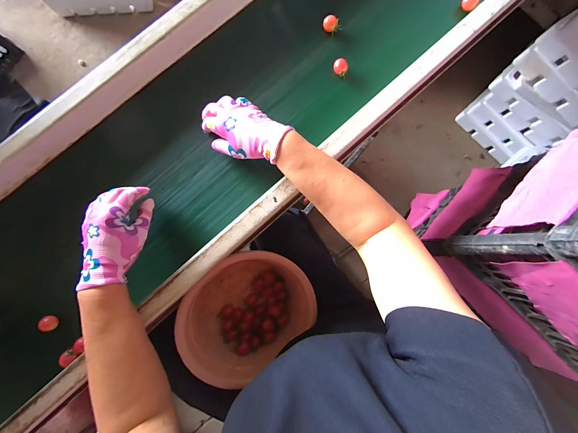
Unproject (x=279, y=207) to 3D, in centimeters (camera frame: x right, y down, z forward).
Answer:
(-1.5, -1.5, 39.7)

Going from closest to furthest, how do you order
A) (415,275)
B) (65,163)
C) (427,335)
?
(427,335) → (415,275) → (65,163)

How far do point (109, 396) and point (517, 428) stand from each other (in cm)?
41.1

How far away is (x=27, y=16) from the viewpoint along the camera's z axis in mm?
1141

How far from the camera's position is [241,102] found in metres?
0.410

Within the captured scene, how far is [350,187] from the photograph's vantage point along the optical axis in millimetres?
351

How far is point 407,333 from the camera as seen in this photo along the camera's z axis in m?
0.235

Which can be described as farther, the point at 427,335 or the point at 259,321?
the point at 259,321

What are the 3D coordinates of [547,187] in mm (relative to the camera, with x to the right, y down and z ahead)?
(387, -44, 379)

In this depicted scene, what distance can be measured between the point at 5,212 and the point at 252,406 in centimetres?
54.2

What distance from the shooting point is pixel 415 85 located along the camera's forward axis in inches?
16.48

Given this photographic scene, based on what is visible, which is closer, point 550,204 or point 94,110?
point 550,204

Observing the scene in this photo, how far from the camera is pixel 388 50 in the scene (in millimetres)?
470

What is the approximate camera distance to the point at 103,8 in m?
1.029

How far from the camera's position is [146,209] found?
15.31 inches

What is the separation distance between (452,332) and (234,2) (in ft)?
1.941

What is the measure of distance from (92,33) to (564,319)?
1.769 metres

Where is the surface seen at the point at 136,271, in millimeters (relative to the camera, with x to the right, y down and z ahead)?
(-258, 93, 430)

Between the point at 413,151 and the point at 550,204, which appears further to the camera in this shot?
the point at 413,151

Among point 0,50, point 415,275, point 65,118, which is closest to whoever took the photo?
point 415,275

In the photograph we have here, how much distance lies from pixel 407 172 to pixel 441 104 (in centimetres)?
29.9

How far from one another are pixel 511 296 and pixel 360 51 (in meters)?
0.545

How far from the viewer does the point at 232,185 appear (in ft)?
1.513
